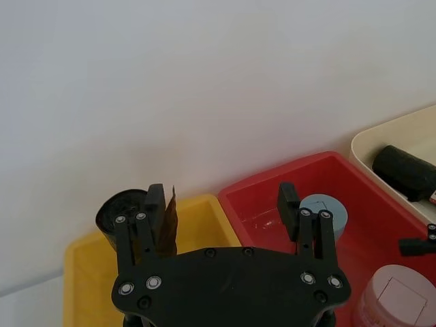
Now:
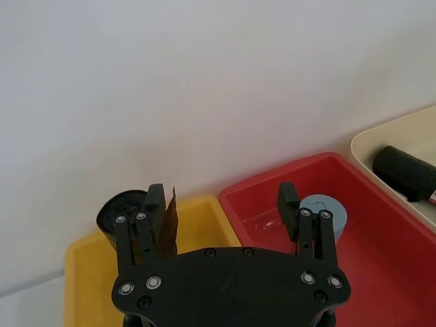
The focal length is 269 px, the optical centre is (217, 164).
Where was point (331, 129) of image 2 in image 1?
[331, 128]
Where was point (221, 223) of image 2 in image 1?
[220, 223]
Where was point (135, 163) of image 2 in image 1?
[134, 162]
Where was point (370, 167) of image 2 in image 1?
[371, 167]
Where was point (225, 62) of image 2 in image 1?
[226, 60]
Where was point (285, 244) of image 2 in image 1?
[285, 244]
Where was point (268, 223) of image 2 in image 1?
[268, 223]
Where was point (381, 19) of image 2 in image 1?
[382, 18]
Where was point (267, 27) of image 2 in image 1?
[267, 26]
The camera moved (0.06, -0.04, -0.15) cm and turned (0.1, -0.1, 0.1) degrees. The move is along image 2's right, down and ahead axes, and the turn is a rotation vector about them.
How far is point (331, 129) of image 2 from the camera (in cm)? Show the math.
Same point in image 1: (331, 128)
Lens distortion: small
Without the rotation = (331, 128) rotated by (-0.1, 0.1, -0.1) degrees = (331, 128)
Parallax in y = 128 - 129 = -1 px, too small to triangulate
Depth by eye: about 40.4 cm
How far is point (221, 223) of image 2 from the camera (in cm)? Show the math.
Same point in image 1: (220, 223)
Lens distortion: small
Without the rotation = (220, 223) rotated by (-0.1, 0.1, -0.1) degrees = (221, 223)
Parallax in x = 221 - 221 = 0 px, too small to triangulate
Depth by eye: about 31.7 cm
